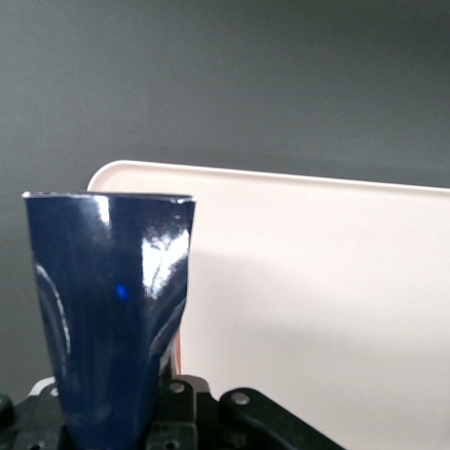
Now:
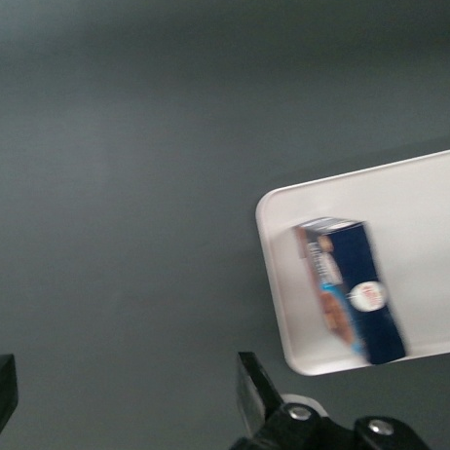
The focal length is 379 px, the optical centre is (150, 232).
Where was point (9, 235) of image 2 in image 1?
out of view
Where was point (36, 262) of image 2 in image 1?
out of view
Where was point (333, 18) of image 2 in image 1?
out of view
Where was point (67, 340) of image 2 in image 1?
out of view
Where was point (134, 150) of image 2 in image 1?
out of view
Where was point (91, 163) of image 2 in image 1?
out of view
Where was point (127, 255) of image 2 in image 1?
out of view
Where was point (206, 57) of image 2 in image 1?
out of view
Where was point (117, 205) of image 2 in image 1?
out of view
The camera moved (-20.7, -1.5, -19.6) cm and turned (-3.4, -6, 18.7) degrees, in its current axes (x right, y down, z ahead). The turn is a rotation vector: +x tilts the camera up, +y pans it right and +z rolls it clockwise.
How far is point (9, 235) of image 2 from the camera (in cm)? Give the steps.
Same point in image 1: out of view, so can't triangulate
Depth ≈ 47.7 cm
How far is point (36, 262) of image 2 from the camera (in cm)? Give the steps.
Same point in image 1: out of view, so can't triangulate
Depth ≈ 47.8 cm
